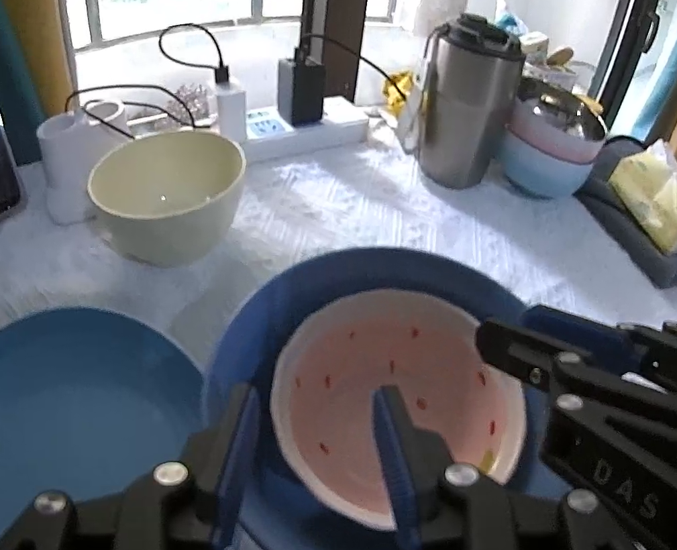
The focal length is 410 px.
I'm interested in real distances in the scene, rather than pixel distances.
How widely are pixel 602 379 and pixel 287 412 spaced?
13.0 centimetres

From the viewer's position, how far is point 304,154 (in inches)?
16.29

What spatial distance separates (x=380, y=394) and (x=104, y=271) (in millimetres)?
256

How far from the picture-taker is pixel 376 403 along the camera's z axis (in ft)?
0.37

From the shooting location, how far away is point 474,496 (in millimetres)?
70

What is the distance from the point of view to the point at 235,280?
0.29 metres

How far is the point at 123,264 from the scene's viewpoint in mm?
288

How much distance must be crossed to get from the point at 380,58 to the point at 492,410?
203.8 cm

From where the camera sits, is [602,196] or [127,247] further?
[602,196]

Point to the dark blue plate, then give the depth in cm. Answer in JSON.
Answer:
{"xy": [260, 318], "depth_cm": 18.5}

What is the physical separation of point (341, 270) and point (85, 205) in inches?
10.20

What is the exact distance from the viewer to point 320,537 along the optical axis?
15.4 centimetres

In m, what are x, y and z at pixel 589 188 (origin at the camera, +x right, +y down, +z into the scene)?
(0.298, -0.105, 0.415)

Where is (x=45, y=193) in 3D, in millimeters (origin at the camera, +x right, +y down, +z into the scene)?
(-291, -87, 332)

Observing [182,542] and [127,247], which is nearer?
[182,542]

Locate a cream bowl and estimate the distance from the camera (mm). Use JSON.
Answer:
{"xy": [166, 198], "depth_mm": 326}

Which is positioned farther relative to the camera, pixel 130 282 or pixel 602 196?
pixel 602 196

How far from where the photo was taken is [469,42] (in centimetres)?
29.9

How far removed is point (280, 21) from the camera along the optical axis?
1548 mm

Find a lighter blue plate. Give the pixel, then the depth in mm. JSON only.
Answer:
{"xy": [45, 413], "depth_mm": 192}

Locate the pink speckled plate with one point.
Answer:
[368,392]
